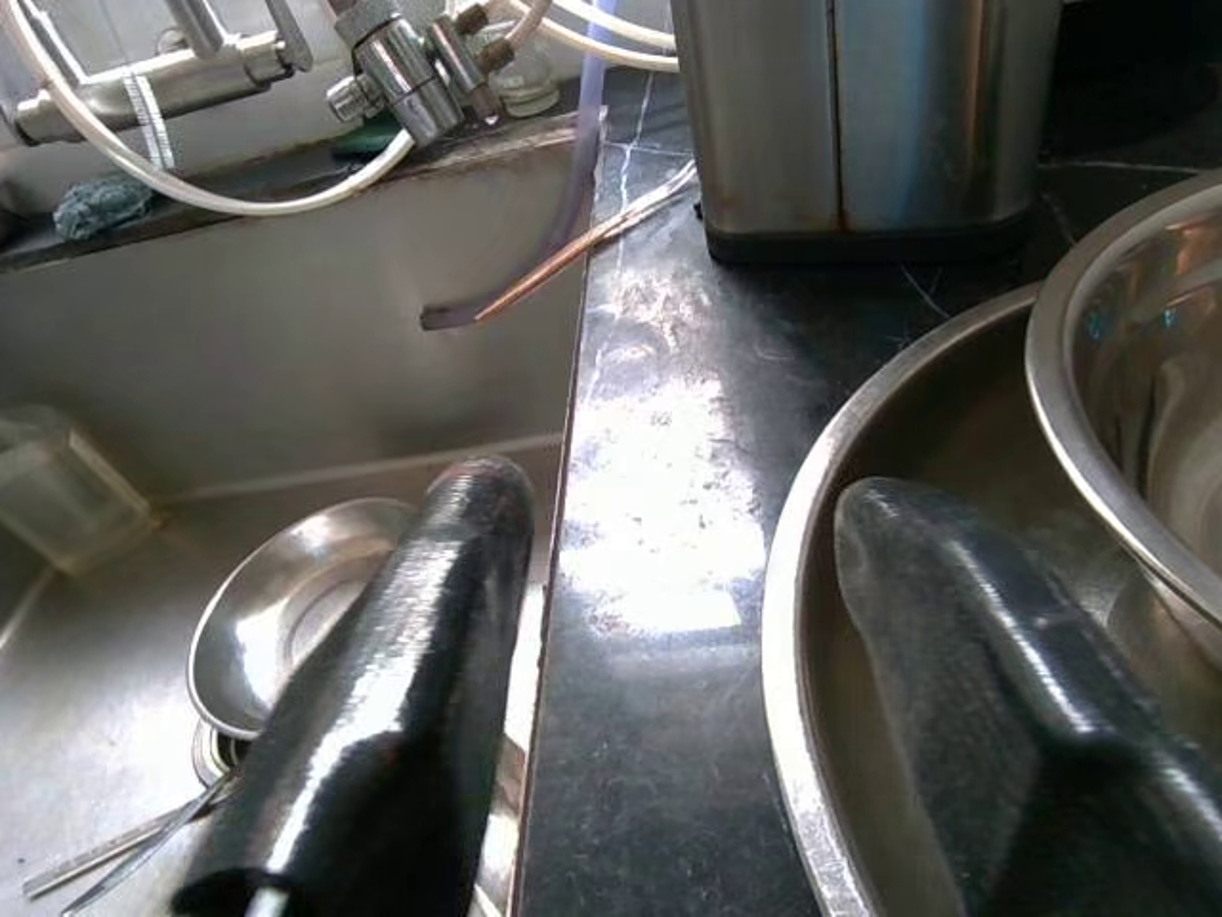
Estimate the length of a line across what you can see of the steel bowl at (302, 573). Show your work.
True size ≈ 17.0 cm
Edges: (199, 713), (359, 498)
Size in pixels = √((359 − 199)² + (713 − 498)²) = 268 px
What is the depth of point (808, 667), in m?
0.127
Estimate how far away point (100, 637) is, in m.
0.557
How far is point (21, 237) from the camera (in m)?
0.509
